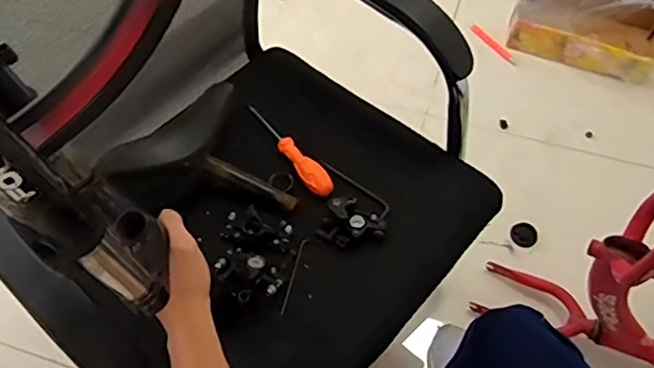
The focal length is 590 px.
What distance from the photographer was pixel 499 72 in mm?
1461

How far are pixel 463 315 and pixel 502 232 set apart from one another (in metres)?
0.21

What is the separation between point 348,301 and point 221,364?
0.805ft

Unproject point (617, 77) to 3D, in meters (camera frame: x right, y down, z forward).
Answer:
(0.709, -0.259, 1.429)

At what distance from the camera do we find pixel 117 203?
494mm

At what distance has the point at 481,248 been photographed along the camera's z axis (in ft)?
4.02

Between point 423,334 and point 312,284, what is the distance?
0.50m

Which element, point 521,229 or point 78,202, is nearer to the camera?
point 78,202

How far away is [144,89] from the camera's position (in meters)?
0.89

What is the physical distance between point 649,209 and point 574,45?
788 mm

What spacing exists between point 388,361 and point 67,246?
2.871 feet

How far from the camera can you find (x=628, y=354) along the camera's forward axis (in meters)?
1.05

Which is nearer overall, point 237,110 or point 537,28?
point 237,110

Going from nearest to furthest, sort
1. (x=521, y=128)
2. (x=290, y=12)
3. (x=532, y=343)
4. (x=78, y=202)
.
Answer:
(x=78, y=202)
(x=532, y=343)
(x=521, y=128)
(x=290, y=12)

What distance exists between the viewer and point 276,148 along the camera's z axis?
81.9 centimetres

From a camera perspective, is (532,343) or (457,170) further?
(457,170)

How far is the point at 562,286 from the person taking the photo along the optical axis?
3.810 feet

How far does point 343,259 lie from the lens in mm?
723

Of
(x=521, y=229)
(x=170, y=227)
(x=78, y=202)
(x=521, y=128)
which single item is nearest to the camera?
(x=78, y=202)

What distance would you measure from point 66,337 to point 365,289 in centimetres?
34.4

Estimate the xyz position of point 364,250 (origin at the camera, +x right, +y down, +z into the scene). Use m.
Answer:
(0.047, 0.082, 0.727)

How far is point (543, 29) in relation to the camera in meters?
1.46

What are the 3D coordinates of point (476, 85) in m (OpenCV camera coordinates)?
(0.366, -0.242, 1.435)
